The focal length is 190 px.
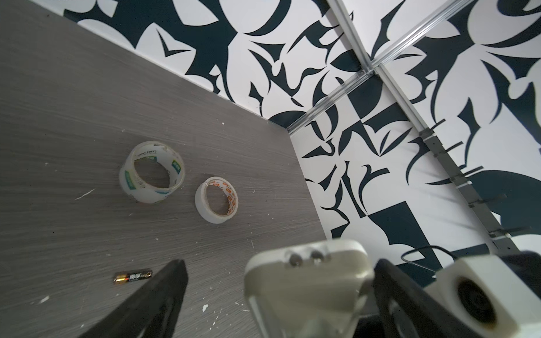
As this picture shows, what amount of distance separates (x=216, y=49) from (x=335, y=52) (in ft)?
1.347

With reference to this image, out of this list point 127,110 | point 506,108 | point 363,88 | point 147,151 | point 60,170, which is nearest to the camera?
point 60,170

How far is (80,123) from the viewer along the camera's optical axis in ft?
1.041

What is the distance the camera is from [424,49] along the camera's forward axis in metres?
0.657

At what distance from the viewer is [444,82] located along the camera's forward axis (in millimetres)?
610

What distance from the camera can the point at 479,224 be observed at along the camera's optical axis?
528 millimetres

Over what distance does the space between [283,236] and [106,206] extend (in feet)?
1.337

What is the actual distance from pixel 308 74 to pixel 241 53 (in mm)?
277

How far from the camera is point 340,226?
776 mm

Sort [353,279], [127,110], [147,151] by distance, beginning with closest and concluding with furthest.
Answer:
[353,279], [147,151], [127,110]

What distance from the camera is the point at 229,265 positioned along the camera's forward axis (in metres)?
0.399

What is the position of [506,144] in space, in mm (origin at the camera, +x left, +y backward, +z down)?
(-650, -509, -63)

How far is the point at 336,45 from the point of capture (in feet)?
2.108

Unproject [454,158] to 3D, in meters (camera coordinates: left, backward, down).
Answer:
(-0.564, -0.574, -0.029)

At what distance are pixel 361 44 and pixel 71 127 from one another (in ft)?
2.487

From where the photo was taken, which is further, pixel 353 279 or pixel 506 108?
pixel 506 108

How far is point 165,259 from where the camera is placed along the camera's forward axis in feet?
1.058

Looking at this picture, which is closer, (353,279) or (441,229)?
(353,279)

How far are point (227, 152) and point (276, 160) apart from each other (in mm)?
234

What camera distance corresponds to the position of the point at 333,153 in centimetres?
82.9

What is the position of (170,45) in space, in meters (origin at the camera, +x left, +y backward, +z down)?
(0.257, -0.497, -0.296)

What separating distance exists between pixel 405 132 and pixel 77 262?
2.806 feet

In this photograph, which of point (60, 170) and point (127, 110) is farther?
point (127, 110)
